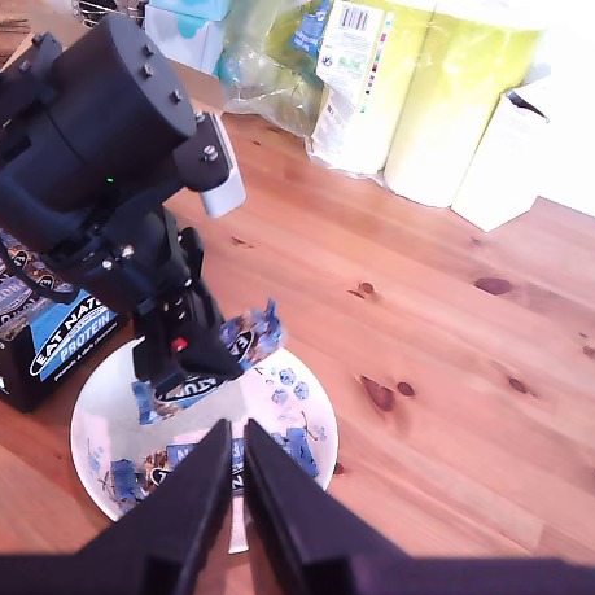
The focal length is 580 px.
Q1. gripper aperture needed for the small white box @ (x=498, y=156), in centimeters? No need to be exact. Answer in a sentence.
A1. For the small white box @ (x=498, y=156), the width is 7 centimeters.

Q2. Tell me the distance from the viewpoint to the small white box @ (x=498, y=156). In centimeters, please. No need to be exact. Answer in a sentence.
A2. The small white box @ (x=498, y=156) appears at a camera distance of 65 centimeters.

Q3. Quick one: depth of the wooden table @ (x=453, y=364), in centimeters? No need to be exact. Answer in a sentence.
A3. The depth of the wooden table @ (x=453, y=364) is 54 centimeters.

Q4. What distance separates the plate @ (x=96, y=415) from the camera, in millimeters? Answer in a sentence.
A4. The camera is separated from the plate @ (x=96, y=415) by 436 millimeters.

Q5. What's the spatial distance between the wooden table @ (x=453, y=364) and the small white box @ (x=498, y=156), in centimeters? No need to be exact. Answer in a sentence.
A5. distance from the wooden table @ (x=453, y=364) to the small white box @ (x=498, y=156) is roughly 26 centimeters

